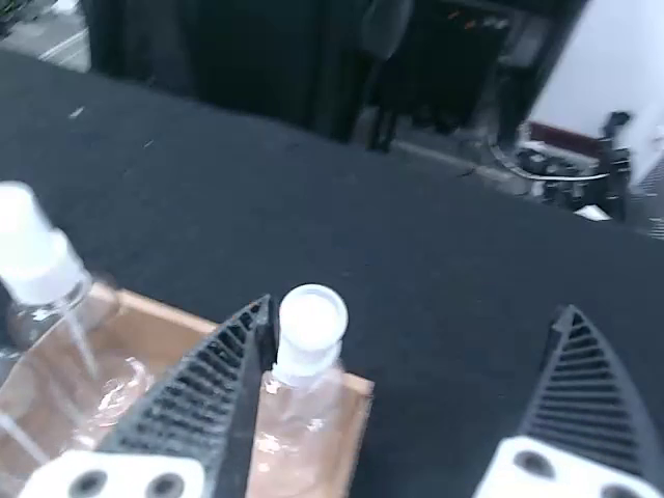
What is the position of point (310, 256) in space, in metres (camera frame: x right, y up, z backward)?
(-0.010, -0.010, -0.323)

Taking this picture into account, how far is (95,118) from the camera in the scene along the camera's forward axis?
0.403 metres

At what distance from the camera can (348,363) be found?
0.901 feet

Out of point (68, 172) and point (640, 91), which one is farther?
point (640, 91)

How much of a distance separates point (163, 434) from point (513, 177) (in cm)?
136.9

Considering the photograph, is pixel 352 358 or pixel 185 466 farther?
pixel 352 358

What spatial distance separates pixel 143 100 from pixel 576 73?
4.636 ft

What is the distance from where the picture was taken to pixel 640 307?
31.4 centimetres

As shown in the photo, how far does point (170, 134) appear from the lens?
0.397 metres

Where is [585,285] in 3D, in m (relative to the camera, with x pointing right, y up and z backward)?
(0.178, -0.030, -0.323)

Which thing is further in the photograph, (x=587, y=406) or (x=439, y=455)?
(x=439, y=455)

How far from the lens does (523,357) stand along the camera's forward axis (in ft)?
0.935

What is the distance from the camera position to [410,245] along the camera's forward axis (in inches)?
13.16

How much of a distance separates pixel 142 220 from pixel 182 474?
286mm

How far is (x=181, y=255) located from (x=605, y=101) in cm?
143.9

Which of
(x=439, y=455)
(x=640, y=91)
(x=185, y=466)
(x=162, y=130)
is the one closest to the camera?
(x=185, y=466)

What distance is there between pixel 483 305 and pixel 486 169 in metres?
1.120

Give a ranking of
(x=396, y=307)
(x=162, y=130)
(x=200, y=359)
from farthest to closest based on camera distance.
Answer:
(x=162, y=130), (x=396, y=307), (x=200, y=359)

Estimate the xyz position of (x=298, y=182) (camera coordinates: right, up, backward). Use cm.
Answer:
(-2.2, 4.8, -37.0)

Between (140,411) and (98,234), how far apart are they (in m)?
0.266

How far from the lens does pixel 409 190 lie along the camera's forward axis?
1.214 feet

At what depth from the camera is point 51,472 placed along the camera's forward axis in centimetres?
7.4

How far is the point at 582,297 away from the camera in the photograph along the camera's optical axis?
1.038 feet
